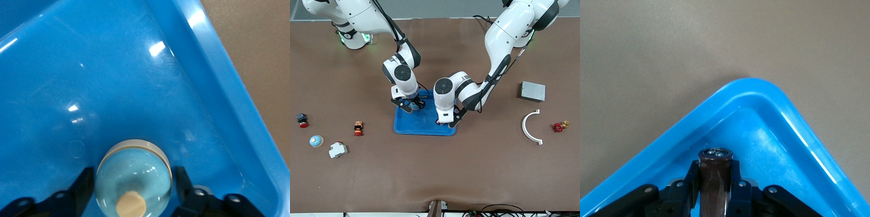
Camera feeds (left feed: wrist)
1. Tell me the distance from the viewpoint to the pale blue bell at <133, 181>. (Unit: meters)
About 0.122m
